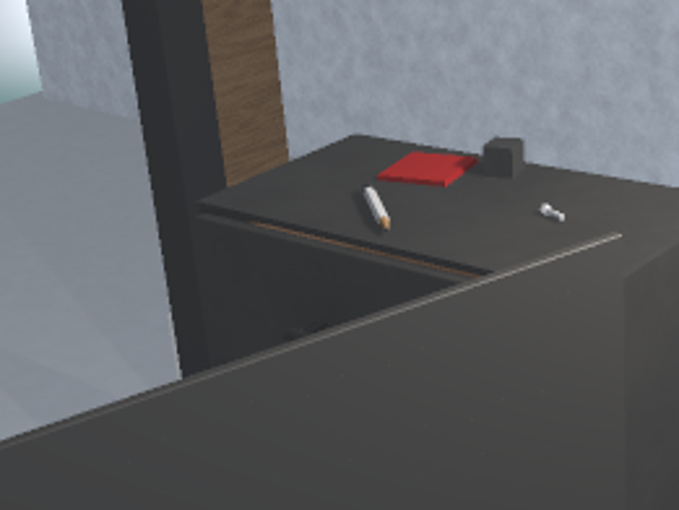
Operator: Looking at this photo, is pixel column 63, row 500 or pixel column 615, row 209 farther from where the picture was taken? Answer in a sentence.
Robot: Pixel column 615, row 209, it's more distant.
Operator: does the tile near column 427, row 170 sit closer to the lens than pixel column 258, row 472 does
Robot: no
Operator: Is pixel column 675, row 485 nearer than 71 centimetres to the camera or not?
Robot: no
